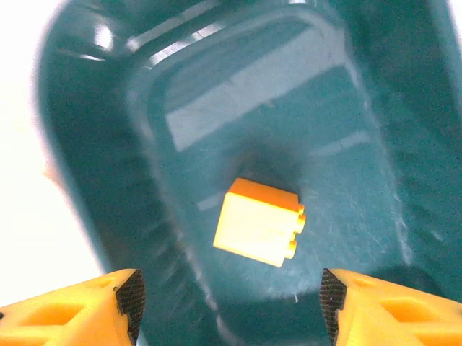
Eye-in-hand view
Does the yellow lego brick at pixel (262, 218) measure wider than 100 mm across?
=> no
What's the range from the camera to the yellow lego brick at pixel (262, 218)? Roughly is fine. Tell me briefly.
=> The yellow lego brick at pixel (262, 218) has a depth from the camera of 148 mm.
